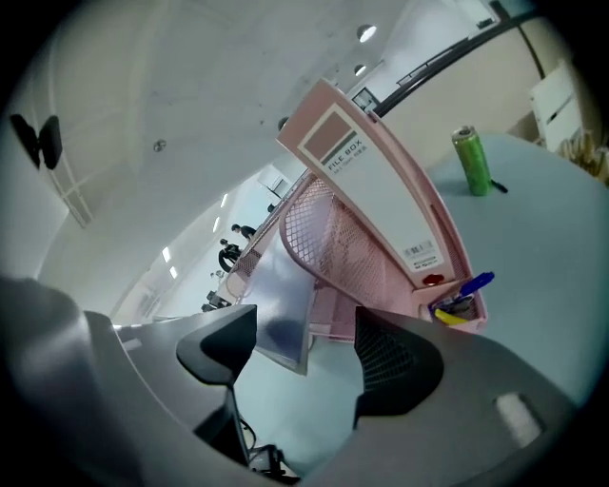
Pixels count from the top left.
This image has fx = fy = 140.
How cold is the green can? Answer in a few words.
Can't tell from a photo.
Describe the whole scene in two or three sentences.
A fisheye view looks past two dark gripper fingers at a pale blue table in a bright indoor room. On the table are a pink file box and mesh organizer holding a few items such as pens, with a green can off to the right. Ceiling lights and some dark equipment are visible in the background.
How distant is the pink file box located at [381, 190] from the spot at [421, 257], in centimetres?
9.7 cm.
Find the distance between the spot at [235, 291] and the camera. [centimetres]
154.2 cm.
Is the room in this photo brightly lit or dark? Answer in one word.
Bright
Estimate the distance between the camera and the pink file box located at [381, 190]. [centimetres]
10.2 cm.
